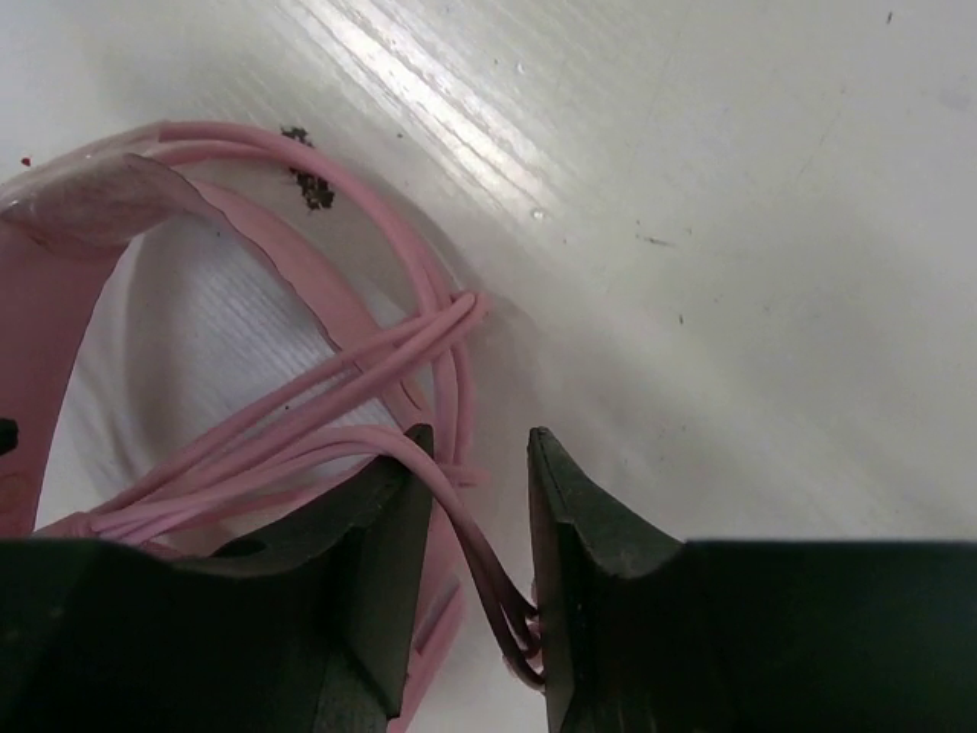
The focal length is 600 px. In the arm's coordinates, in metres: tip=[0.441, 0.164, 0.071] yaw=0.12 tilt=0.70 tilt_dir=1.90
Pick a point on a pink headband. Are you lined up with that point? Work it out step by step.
Pink headband: at (72, 213)
Going straight down, the gripper lands at: (513, 390)
Error right in the image ≈ -0.131 m
Error up in the image ≈ 0.058 m
Image right, in the arm's axes = (cos(yaw), sin(yaw)) = (cos(0.12), sin(0.12)) = (0.993, 0.120)
Image up, in the arm's axes = (-sin(yaw), cos(yaw)) = (-0.120, 0.993)
Move = error right × image right + error up × image up = -0.131 × (0.993, 0.120) + 0.058 × (-0.120, 0.993) = (-0.137, 0.042) m
Goal = tip + move = (0.441, 0.164) + (-0.137, 0.042) = (0.304, 0.206) m
Distance to move = √((-0.137)² + 0.042²) = 0.143 m
Lined up (within 0.02 m)? 0.143 ≥ 0.02, so no
